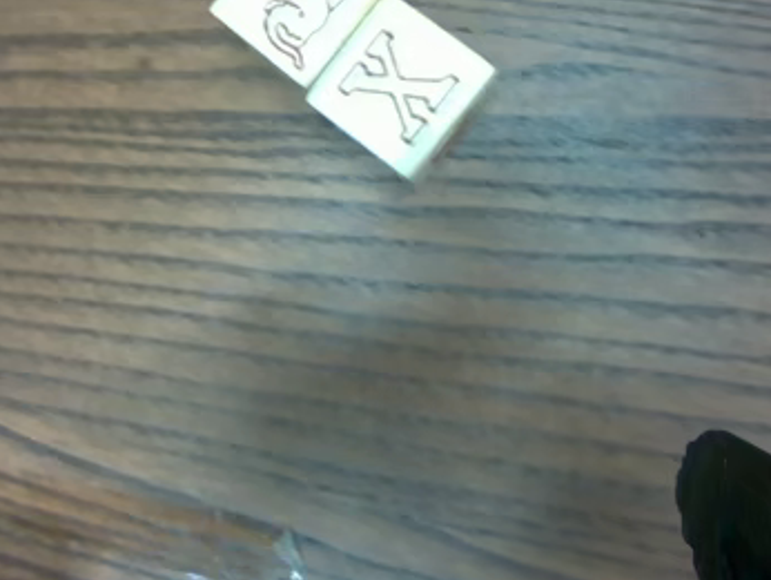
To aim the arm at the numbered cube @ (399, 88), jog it 0.5 inches to the right and 1.1 inches up.
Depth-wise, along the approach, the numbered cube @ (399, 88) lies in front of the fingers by 3.1 inches.
